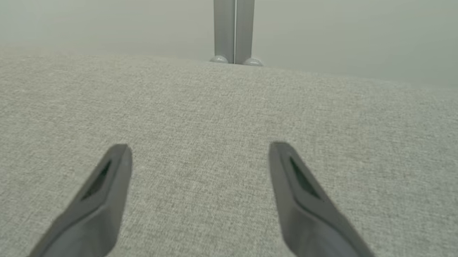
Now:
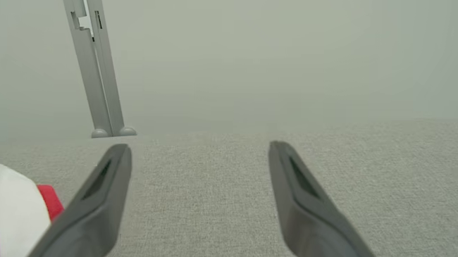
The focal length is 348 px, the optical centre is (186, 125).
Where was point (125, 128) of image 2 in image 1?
[251, 59]
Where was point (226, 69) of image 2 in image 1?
out of view
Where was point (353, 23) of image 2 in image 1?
out of view
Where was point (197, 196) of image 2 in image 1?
[450, 200]
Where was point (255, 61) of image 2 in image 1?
out of view
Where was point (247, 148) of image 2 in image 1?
out of view
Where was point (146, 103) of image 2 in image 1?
[287, 31]
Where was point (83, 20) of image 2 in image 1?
out of view
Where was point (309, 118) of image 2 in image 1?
out of view
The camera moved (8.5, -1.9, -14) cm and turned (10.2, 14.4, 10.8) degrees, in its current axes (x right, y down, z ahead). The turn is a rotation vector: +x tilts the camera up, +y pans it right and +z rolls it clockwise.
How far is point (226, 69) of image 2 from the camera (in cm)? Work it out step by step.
In image 1: out of view, so can't triangulate
Estimated depth ~ 73.7 cm
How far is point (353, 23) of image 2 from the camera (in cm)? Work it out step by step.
In image 1: out of view, so can't triangulate
Estimated depth ~ 68.7 cm
